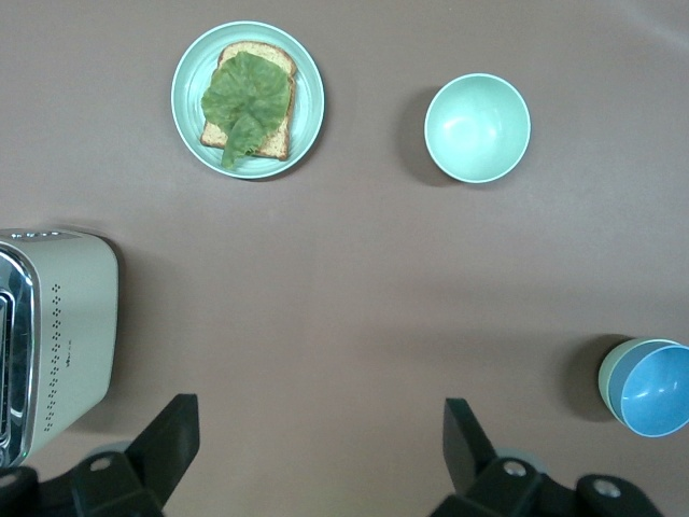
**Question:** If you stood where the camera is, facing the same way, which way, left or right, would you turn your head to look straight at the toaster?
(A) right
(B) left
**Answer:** B

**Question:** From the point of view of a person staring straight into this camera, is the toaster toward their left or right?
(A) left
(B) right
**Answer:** B

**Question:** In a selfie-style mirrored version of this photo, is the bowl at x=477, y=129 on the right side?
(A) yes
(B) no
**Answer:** B

